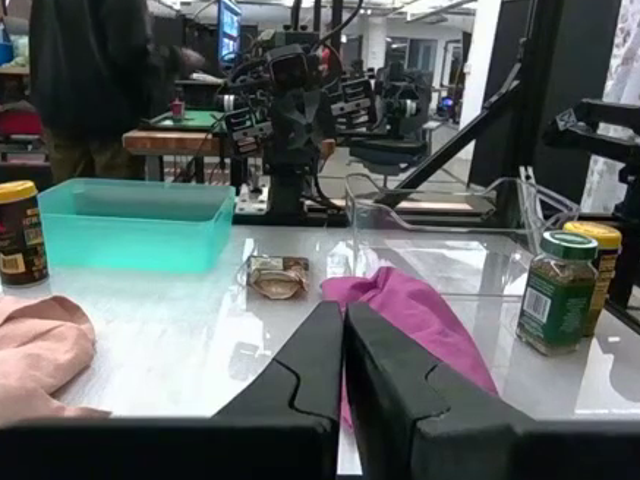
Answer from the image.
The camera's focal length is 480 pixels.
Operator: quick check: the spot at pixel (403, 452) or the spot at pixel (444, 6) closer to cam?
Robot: spot at pixel (403, 452)
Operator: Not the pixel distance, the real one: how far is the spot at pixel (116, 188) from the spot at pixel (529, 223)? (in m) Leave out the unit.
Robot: 0.62
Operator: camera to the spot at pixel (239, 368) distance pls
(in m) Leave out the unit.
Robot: 0.40
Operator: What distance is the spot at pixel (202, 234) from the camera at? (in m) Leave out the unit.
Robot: 0.55
